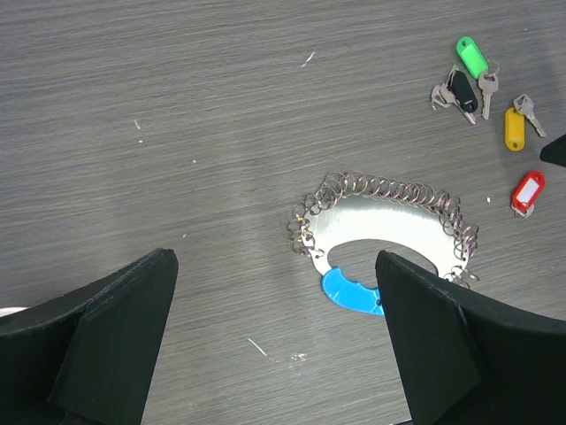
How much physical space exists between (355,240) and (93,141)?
0.27m

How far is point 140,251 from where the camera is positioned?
0.32m

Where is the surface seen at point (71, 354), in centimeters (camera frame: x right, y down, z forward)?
(-4.6, 3.0, 7.5)

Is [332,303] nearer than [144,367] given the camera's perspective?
No

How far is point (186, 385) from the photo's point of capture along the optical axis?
312 millimetres

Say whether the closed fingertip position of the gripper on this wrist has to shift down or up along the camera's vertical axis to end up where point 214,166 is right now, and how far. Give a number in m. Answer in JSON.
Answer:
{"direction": "up", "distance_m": 0.064}

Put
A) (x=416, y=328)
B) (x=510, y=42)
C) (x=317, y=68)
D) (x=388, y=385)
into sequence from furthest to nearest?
(x=510, y=42)
(x=317, y=68)
(x=388, y=385)
(x=416, y=328)

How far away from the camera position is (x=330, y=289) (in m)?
0.33

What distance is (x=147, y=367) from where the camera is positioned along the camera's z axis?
11.6 centimetres

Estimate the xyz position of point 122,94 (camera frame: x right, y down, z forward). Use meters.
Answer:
(-0.158, -0.118, 0.338)

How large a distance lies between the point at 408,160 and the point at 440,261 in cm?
10.7

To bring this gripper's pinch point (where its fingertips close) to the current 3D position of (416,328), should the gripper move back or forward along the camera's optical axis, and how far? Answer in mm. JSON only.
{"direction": "back", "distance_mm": 41}

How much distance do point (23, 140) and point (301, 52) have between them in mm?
284

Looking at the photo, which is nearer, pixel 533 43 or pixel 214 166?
pixel 214 166

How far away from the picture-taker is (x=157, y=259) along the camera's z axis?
0.13 meters

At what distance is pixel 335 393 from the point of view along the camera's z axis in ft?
1.06

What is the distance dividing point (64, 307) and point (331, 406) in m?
0.30

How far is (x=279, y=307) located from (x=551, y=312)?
280 mm

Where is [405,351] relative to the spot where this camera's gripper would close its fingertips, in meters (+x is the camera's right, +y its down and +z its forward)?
(0.045, 0.028, -0.032)

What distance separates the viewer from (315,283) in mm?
333

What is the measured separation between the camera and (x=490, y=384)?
0.230 feet

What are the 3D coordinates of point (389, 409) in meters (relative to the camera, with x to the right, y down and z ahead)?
(0.100, 0.184, 0.326)

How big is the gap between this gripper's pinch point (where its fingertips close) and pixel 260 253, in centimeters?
18.5

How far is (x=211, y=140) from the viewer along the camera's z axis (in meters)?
0.34

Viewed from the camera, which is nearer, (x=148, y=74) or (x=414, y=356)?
(x=414, y=356)

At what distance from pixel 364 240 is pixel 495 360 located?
0.909 feet

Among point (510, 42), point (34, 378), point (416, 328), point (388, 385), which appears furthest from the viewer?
point (510, 42)
